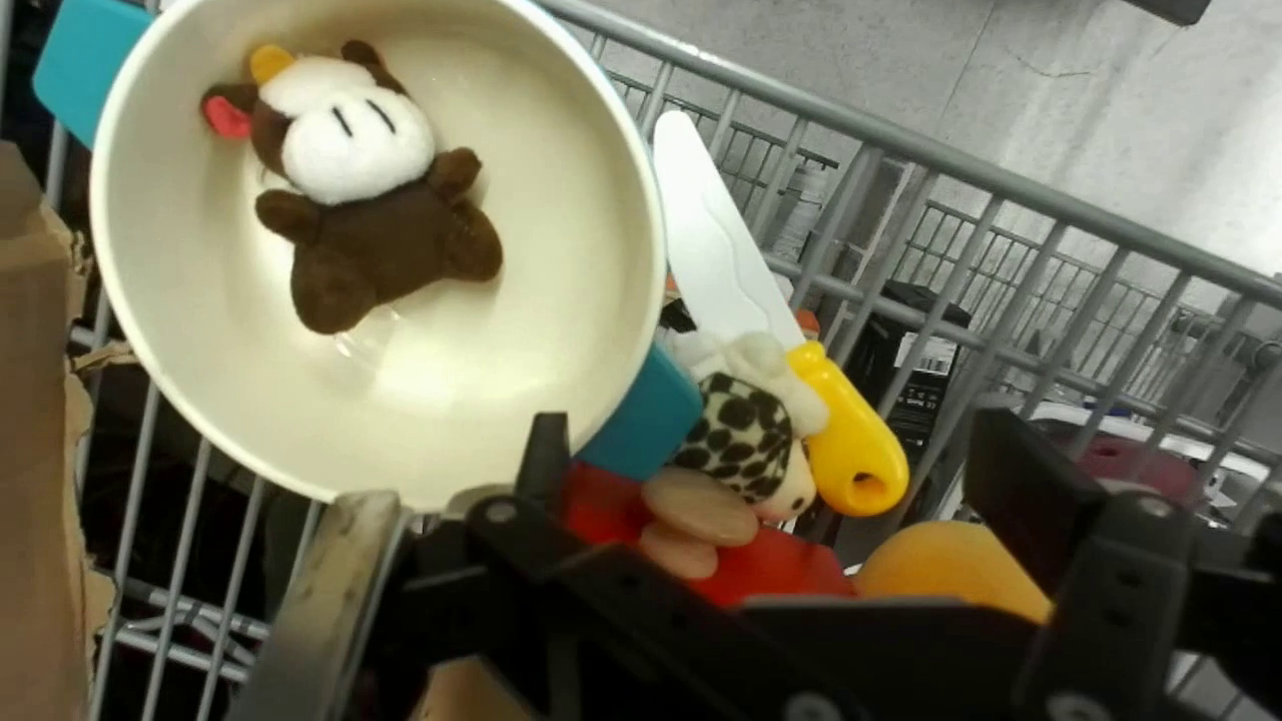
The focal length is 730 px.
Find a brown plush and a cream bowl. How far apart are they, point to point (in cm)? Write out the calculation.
Brown plush: at (390, 245), depth ≈ 18.7 cm
Cream bowl: at (562, 329), depth ≈ 21.1 cm
Gap across the image ≈ 4.6 cm
Depth gap = 21.1 - 18.7 = 2.4 cm
Distance = √(gap across the image² + depth gap²) = √(4.6² + 2.4²) = 5.2 cm
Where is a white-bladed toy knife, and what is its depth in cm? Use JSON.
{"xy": [717, 225], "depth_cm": 21.1}
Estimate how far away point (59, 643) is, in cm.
28.2
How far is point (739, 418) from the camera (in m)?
0.198
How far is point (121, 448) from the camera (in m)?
0.274
